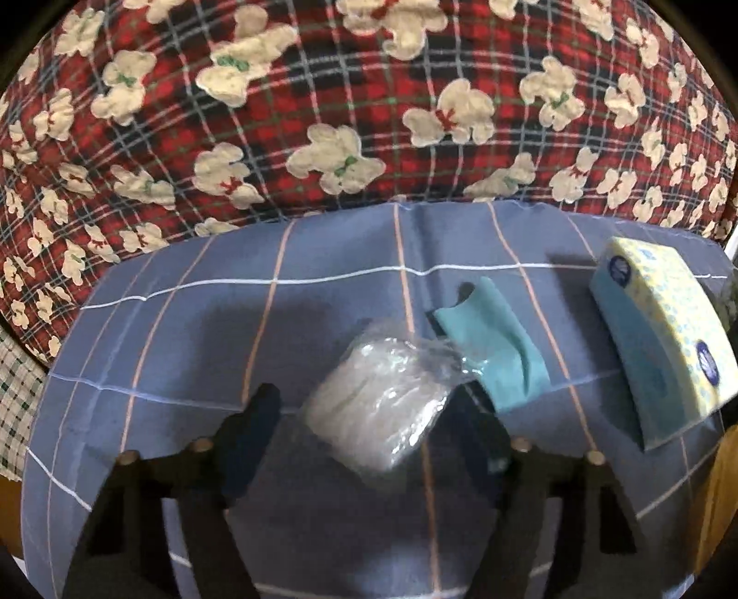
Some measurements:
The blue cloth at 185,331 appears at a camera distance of 16.9 centimeters.
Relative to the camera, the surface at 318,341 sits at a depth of 15.7 centimeters.
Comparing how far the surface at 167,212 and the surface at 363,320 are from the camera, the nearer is the surface at 363,320.
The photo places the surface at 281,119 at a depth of 16.4 centimeters.
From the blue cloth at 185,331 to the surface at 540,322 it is 23.5 centimeters.
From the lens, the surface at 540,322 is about 15.0 centimeters away.
